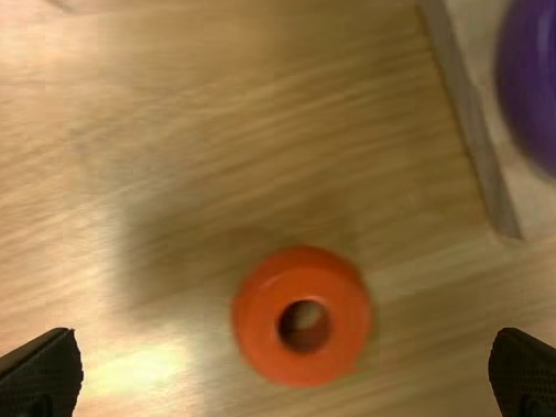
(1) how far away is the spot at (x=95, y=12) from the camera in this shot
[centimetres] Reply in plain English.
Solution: Along the camera's viewing axis, the spot at (x=95, y=12) is 12.9 cm out.
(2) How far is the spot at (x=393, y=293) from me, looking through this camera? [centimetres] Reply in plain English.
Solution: The range from the camera to the spot at (x=393, y=293) is 14.9 cm.
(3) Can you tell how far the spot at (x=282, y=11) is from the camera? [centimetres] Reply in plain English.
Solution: The spot at (x=282, y=11) is at a depth of 13.5 cm.
